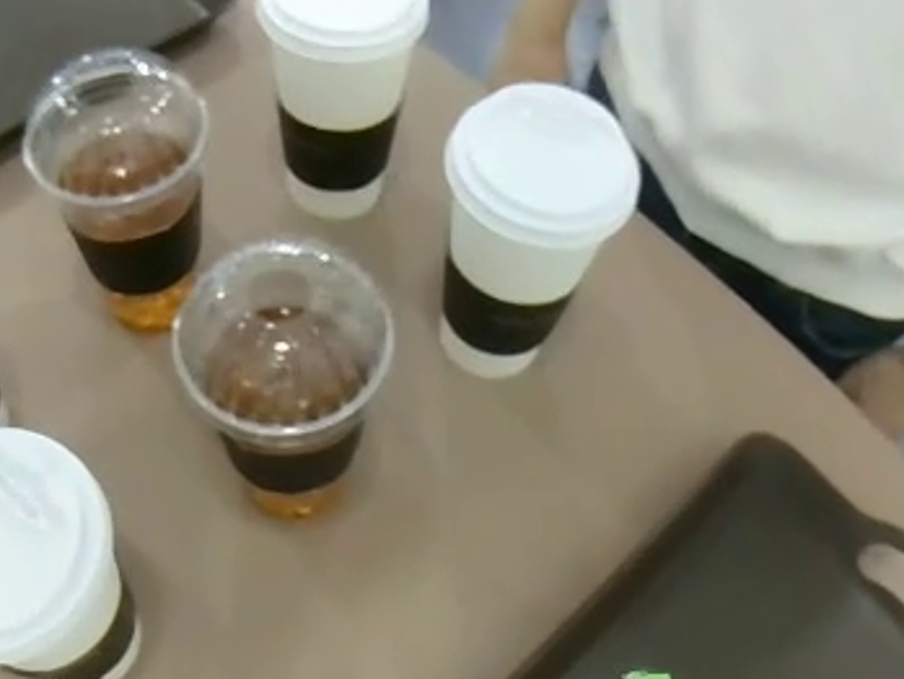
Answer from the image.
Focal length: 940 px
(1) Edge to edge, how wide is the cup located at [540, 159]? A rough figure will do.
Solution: Something like 8 cm.
